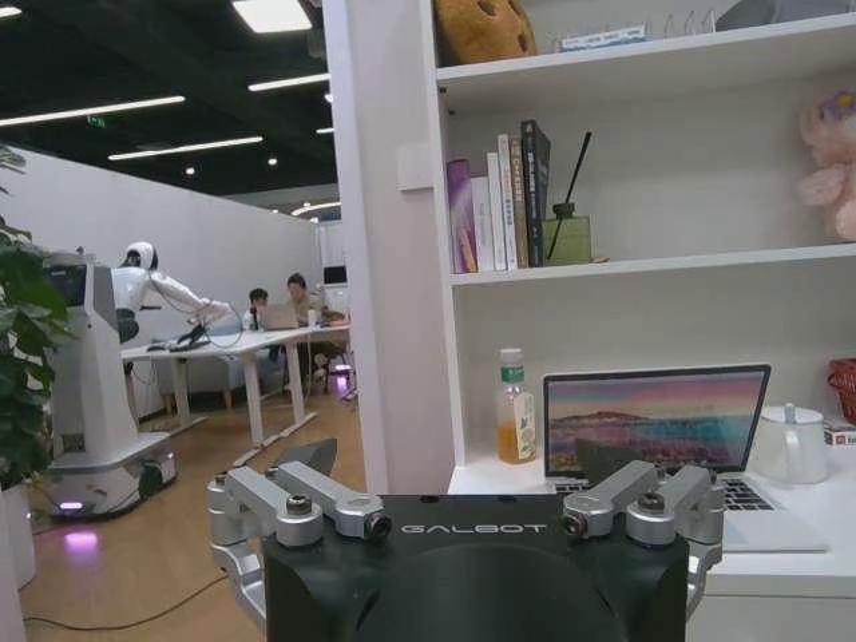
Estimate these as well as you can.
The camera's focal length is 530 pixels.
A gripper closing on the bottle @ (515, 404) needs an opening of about 0.062 m.
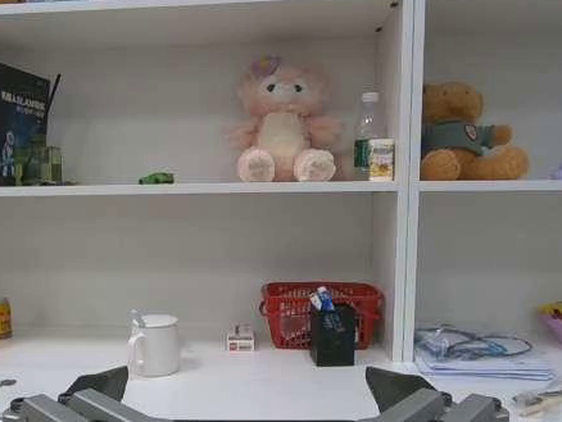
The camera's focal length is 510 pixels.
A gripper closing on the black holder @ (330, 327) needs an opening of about 0.081 m.
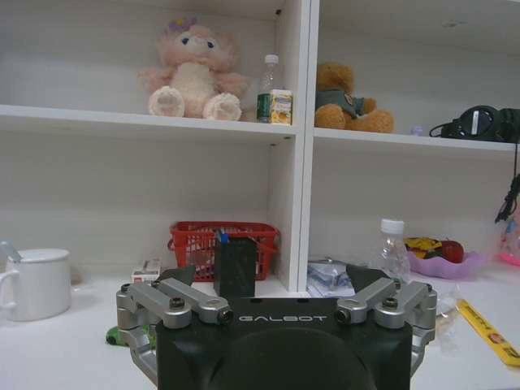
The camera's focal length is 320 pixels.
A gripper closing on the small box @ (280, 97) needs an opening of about 0.045 m.
